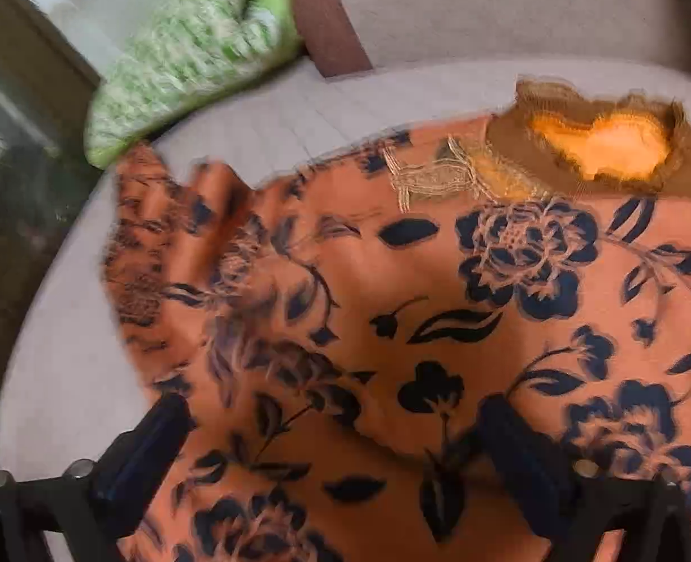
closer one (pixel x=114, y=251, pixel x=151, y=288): pixel x=151, y=288
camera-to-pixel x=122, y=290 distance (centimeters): 18.7
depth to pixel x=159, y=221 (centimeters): 19.9
